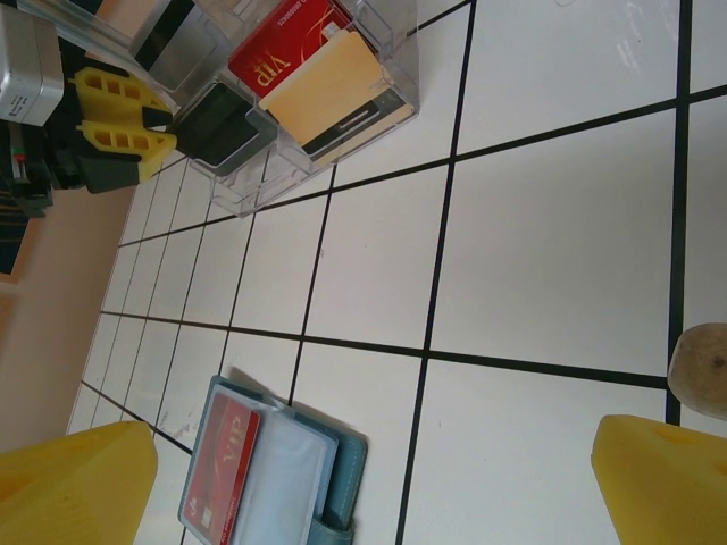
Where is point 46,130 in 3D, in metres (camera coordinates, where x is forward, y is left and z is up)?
(0.264, 0.189, 0.088)

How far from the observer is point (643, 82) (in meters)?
0.17

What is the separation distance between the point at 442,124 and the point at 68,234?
665 mm

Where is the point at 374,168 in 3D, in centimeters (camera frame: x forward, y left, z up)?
(27.6, -0.7, 6.7)

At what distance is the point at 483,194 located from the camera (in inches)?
8.32

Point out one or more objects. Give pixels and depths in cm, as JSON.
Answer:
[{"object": "holder", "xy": [342, 500], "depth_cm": 21.9}]

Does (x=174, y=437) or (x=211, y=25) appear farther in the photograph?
(x=174, y=437)

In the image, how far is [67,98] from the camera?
275 millimetres

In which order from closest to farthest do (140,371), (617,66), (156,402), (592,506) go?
(592,506), (617,66), (156,402), (140,371)

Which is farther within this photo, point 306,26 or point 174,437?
point 174,437

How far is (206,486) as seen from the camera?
0.29 meters

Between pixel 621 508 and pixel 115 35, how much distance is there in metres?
0.88

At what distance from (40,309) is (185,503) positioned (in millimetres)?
512

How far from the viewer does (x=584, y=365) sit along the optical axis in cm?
16.0

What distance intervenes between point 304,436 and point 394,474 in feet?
0.19

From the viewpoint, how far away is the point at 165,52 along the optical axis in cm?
32.9

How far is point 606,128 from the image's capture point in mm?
176

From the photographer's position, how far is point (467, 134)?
22.8 centimetres
